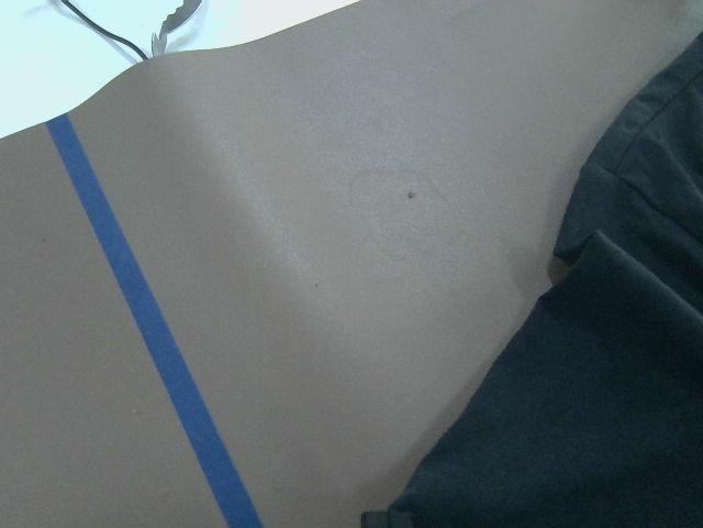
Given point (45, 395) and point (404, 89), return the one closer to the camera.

point (45, 395)

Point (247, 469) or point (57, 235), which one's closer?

point (247, 469)

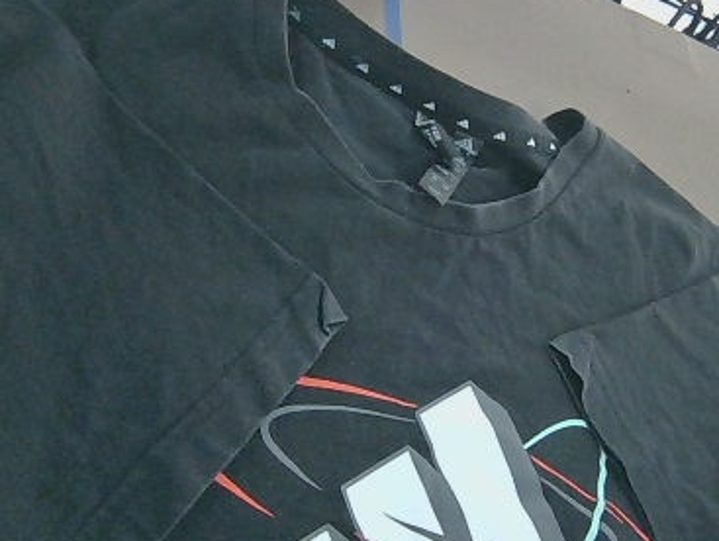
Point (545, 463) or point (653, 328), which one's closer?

point (545, 463)

